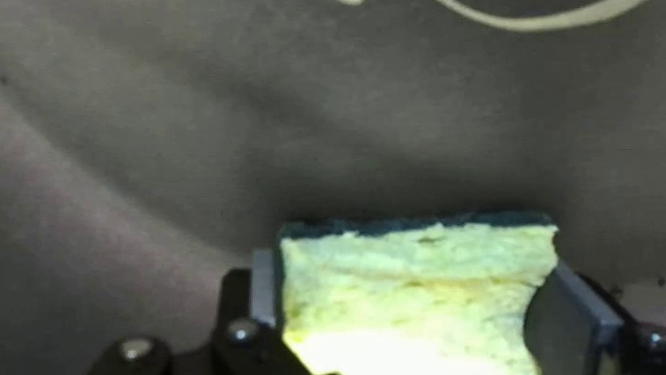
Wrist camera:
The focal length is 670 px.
depth at the yellow sponge @ (419, 273) = 0.15 meters.
spatial distance pixel (202, 44) to the yellow sponge @ (419, 273) = 0.07 meters.
estimated depth of pixel (652, 117) = 0.14 meters.
more distant of pixel (280, 14) / pixel (306, 237) = Pixel (306, 237).
camera range to pixel (329, 349) = 0.16 meters.
depth of pixel (202, 44) = 0.13 meters.
est. distance pixel (280, 14) to pixel (306, 237) = 0.05 meters.
